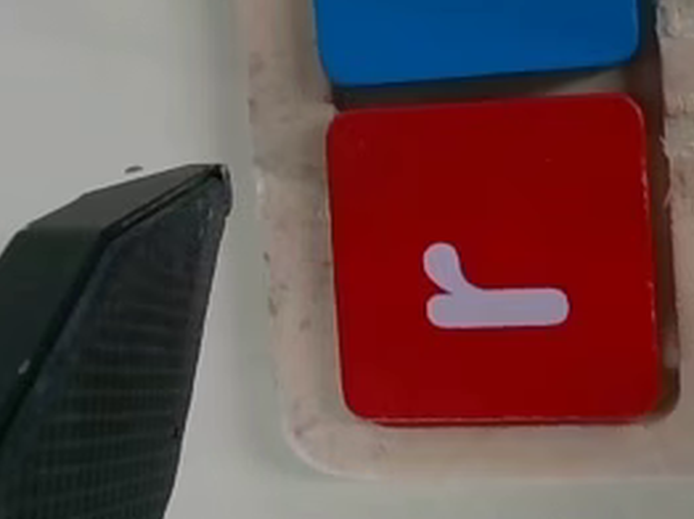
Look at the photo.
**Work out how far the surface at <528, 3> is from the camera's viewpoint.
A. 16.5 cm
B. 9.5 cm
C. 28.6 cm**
B

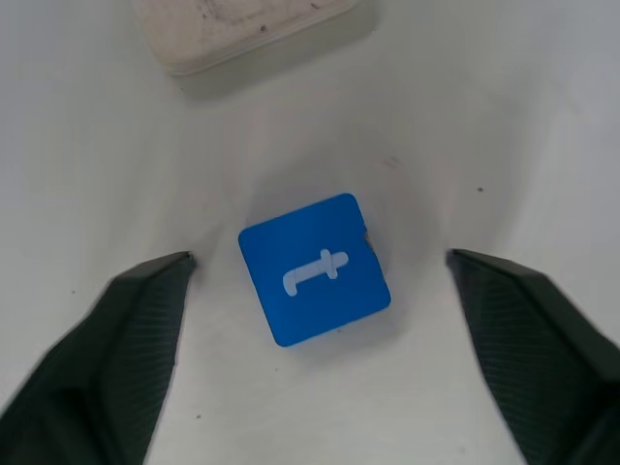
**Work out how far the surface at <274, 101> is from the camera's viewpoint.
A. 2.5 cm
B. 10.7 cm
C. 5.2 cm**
B

